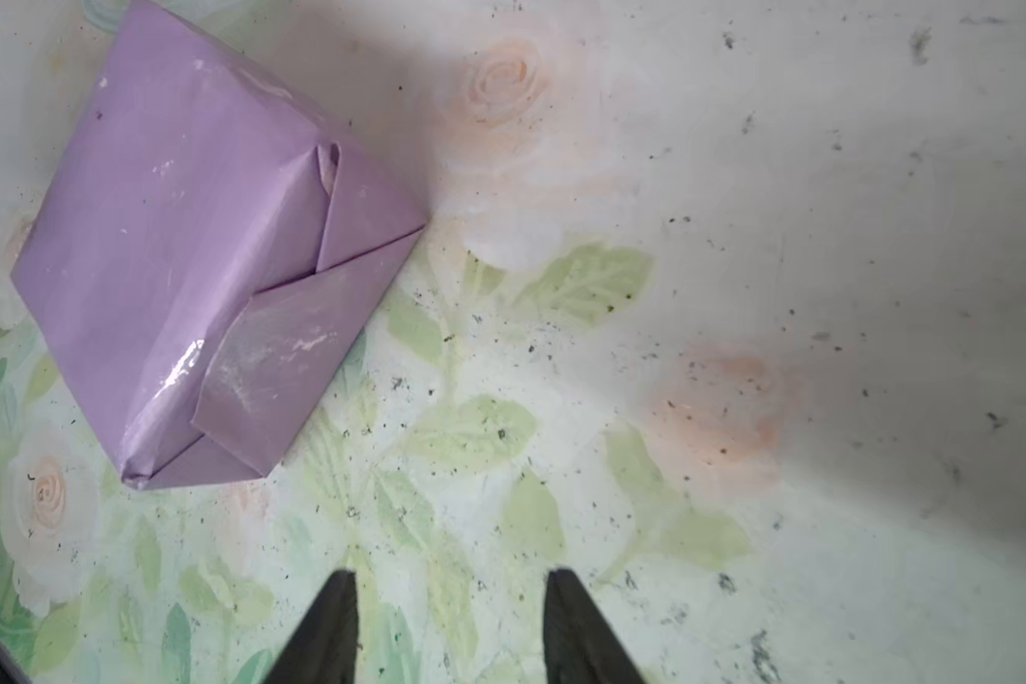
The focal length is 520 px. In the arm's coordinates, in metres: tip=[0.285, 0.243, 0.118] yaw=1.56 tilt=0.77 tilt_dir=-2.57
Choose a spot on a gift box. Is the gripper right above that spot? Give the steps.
Gift box: at (172, 231)
Where the gripper would land: (582, 494)
Error right in the picture ~ -0.131 m
Error up in the picture ~ 0.091 m
Picture right, in the arm's axes = (cos(yaw), sin(yaw)) = (cos(1.56), sin(1.56)) = (0.011, 1.000)
Picture up, in the arm's axes = (-sin(yaw), cos(yaw)) = (-1.000, 0.011)
Move = error right * picture right + error up * picture up = -0.131 * (0.011, 1.000) + 0.091 * (-1.000, 0.011) = (-0.092, -0.130) m
Target = tip + move = (0.285, 0.243) + (-0.092, -0.130) = (0.193, 0.113) m
Length of the move = sqrt((-0.092)**2 + (-0.130)**2) = 0.159 m
Lined up (within 0.02 m)? 0.159 >= 0.02, so no
